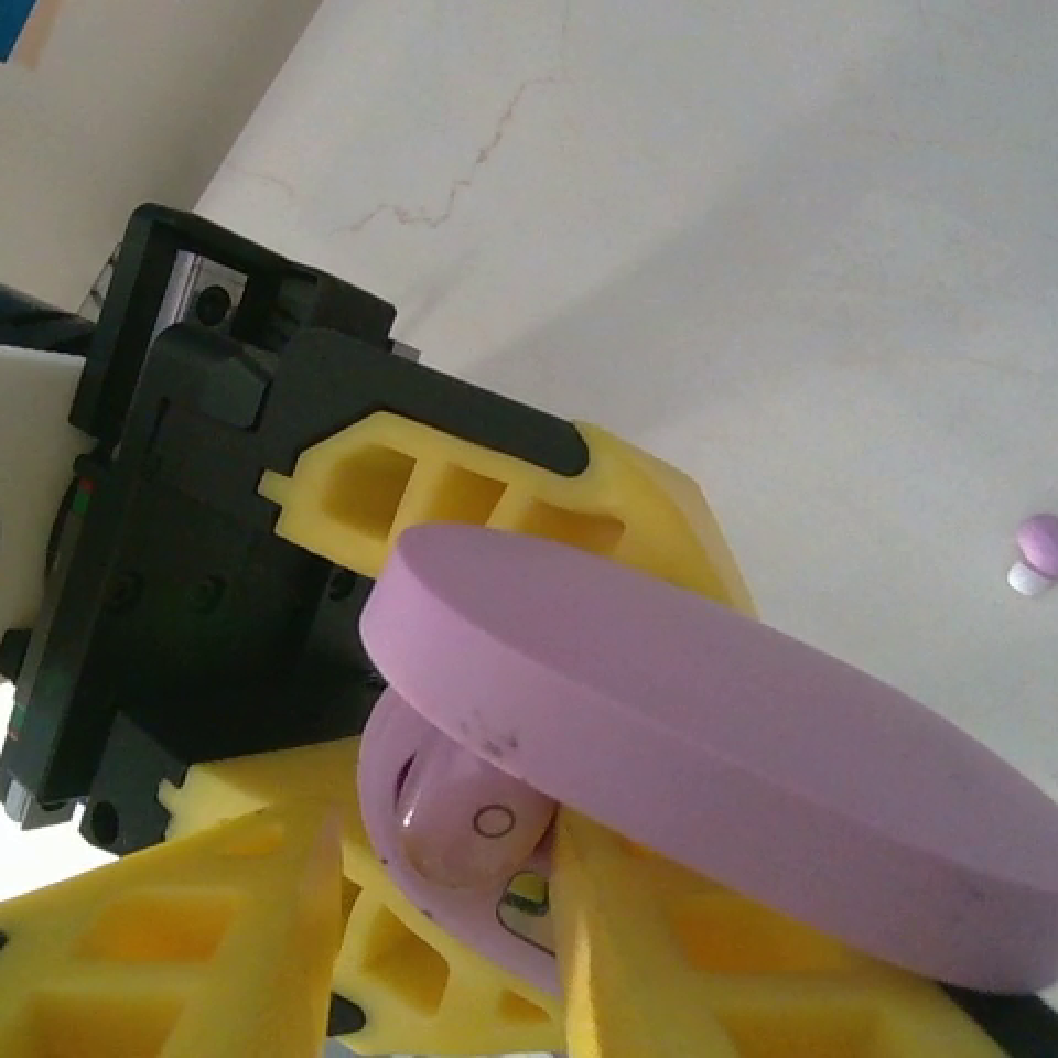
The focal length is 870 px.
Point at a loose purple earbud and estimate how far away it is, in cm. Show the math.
Location: (1045, 545)
Opposite edges: (1021, 524), (1056, 583)
Size in the image = √((1056 − 1021)² + (583 − 524)²) = 69 px
Physical size ≈ 2.2 cm
Depth = focal length × physical size ÷ size in the image = 870 × 2.2 ÷ 69 = 27.7 cm
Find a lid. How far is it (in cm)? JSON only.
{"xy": [728, 750], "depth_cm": 5.4}
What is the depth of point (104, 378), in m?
0.120
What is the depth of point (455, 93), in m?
0.480
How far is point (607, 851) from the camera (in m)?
0.077
